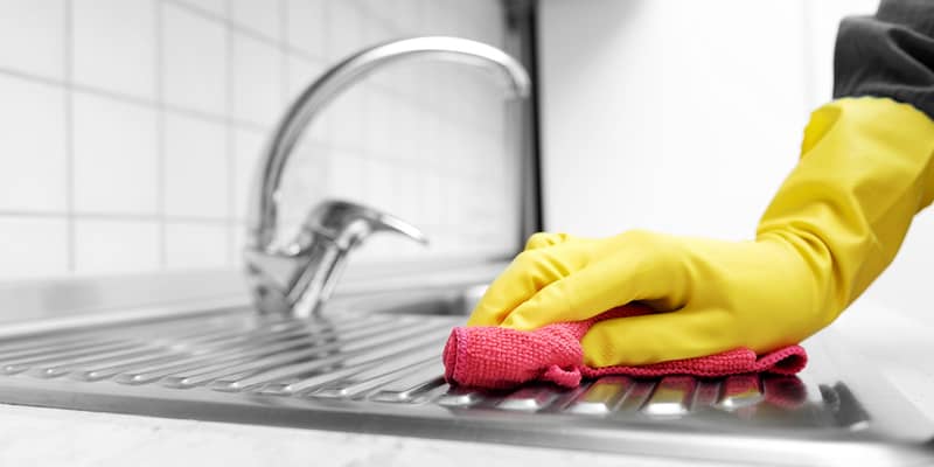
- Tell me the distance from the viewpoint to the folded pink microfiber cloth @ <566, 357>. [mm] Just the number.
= 660
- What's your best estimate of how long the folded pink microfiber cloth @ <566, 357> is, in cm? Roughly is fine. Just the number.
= 20
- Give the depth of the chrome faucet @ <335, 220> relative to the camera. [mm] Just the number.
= 1066
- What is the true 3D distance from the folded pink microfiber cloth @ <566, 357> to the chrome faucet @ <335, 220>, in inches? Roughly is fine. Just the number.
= 18
